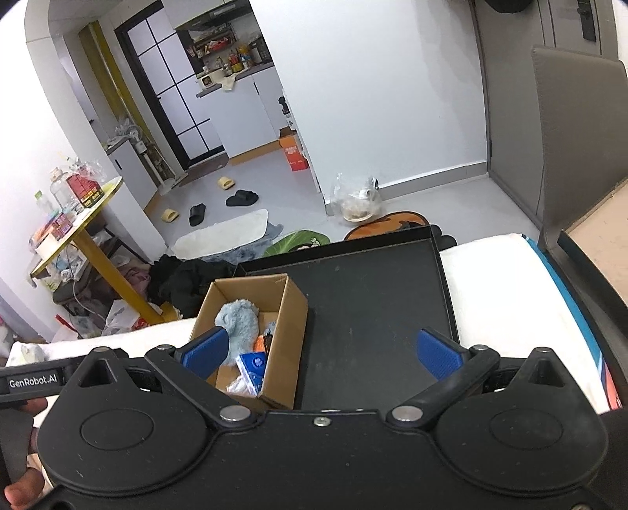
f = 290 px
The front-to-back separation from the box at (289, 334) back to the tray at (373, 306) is 6 centimetres.
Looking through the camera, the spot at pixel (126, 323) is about 106 centimetres away.
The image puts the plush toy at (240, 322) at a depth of 42 centimetres.
